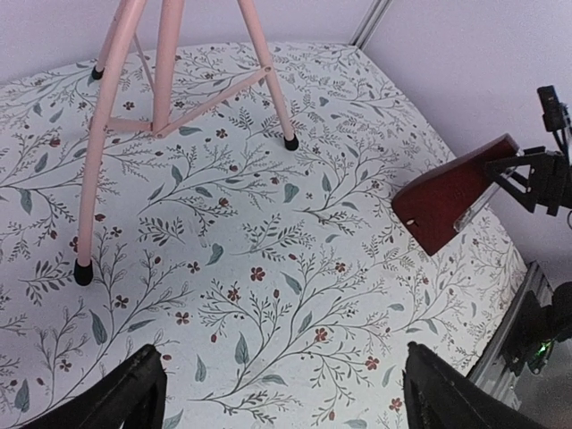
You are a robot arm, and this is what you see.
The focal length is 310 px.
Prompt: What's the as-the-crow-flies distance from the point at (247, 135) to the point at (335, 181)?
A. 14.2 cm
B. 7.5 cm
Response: A.

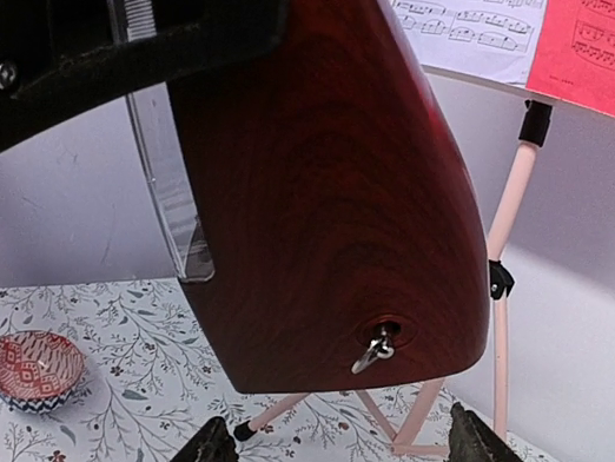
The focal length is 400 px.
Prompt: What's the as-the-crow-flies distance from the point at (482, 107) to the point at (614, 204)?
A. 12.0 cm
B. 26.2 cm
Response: B.

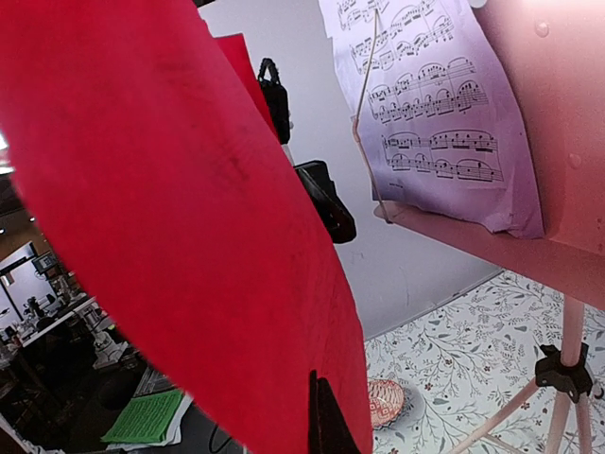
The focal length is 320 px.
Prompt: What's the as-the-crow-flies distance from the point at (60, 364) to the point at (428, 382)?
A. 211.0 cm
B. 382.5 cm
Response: B.

